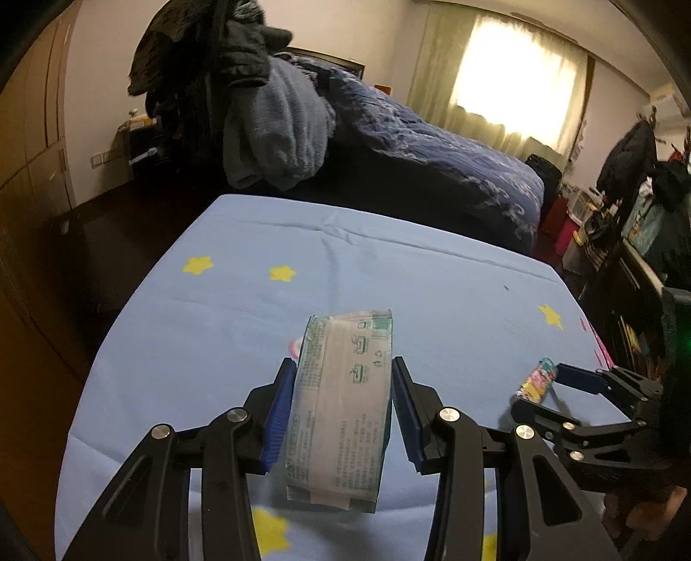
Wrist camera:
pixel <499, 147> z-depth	7.4 feet.
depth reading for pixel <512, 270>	1.0 feet.
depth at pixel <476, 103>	7.1 feet.
